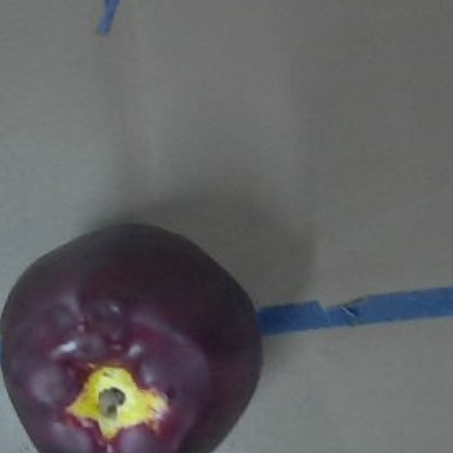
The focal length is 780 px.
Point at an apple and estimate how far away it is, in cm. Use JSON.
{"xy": [129, 333], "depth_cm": 19.4}
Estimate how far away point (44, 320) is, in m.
0.197
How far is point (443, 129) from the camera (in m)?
0.247
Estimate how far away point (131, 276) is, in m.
0.201
